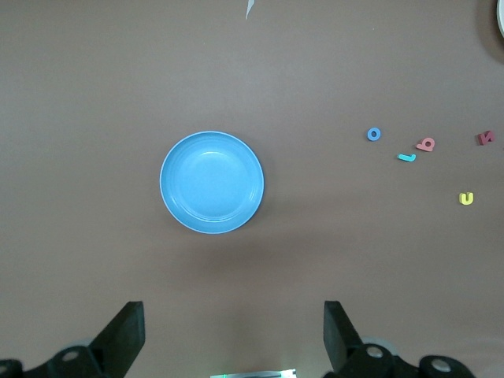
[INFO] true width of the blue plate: 19.9 centimeters
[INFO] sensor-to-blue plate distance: 59.6 centimeters
